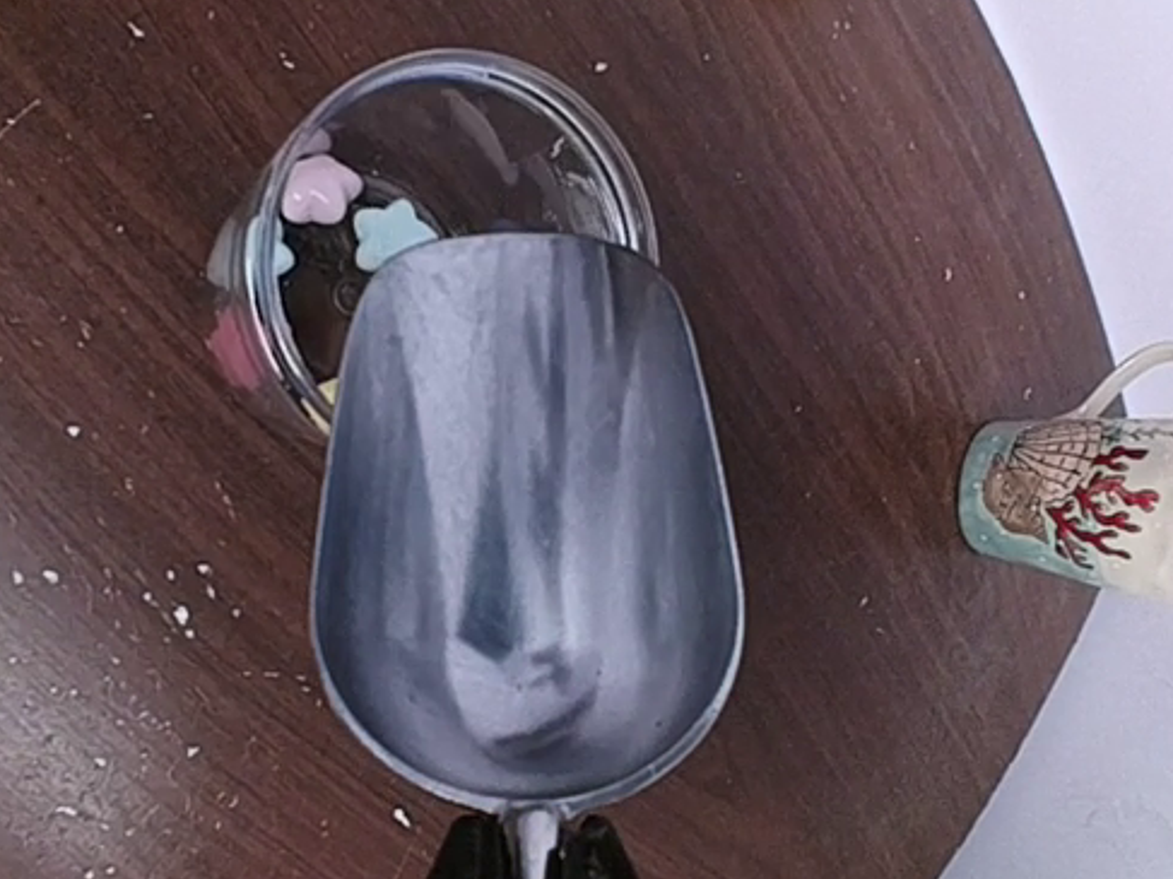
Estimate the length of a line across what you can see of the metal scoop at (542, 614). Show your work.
Physical span: about 5.9 cm
Opposite edges: (314, 614), (743, 614)
Span in pixels = 743 - 314 = 429 px
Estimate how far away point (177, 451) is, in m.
0.22
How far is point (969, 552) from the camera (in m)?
0.40
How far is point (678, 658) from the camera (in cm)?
10.3
